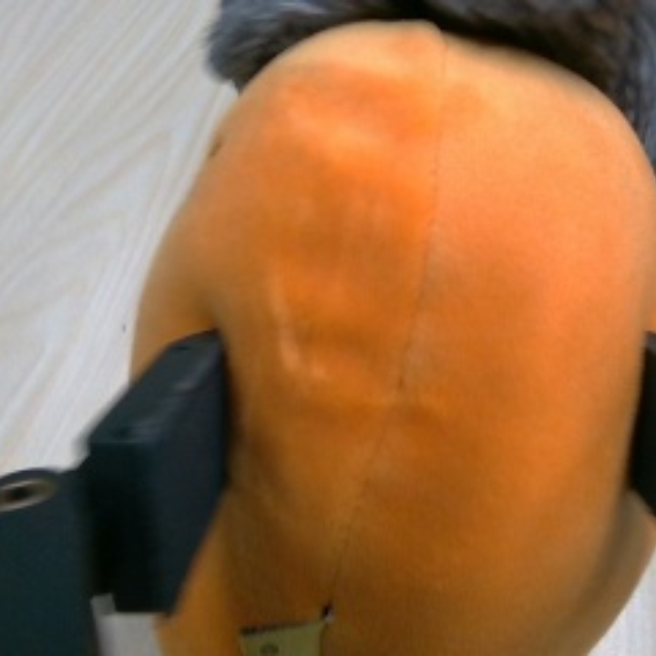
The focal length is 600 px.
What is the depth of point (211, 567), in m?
0.087
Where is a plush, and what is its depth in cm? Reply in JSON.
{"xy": [433, 293], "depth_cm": 7.6}
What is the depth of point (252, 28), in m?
0.129
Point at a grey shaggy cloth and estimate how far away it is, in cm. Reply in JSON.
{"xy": [602, 36], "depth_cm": 11.6}
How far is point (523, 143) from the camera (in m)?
0.080
